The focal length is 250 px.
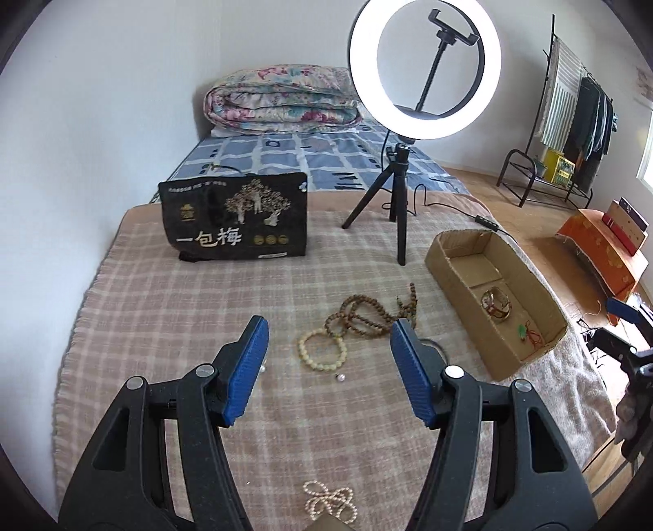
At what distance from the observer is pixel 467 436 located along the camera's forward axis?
45 mm

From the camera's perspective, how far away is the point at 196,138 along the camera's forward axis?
0.92 m

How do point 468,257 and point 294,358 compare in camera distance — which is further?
point 468,257

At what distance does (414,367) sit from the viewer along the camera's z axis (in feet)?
0.27

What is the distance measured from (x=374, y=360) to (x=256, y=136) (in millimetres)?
1021

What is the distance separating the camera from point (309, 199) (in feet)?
1.84

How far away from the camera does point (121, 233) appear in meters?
0.41

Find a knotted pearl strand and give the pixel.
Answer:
(329, 503)

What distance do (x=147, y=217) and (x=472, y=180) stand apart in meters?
2.07

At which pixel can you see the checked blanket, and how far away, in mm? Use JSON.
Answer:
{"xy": [172, 311], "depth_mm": 315}

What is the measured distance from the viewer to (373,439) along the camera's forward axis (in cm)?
22.1

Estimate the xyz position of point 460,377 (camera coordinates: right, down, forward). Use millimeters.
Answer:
(44, 39, 68)

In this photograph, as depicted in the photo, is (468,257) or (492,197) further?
(492,197)

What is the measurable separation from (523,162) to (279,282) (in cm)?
223.7

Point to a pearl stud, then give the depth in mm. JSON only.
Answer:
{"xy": [340, 378], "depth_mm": 274}

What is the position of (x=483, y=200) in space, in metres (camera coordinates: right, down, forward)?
(1.072, -0.390, 1.454)

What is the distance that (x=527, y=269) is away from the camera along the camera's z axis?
0.36 metres

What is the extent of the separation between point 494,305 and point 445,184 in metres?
0.53

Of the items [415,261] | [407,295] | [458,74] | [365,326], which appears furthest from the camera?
[458,74]

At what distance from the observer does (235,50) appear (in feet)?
3.33
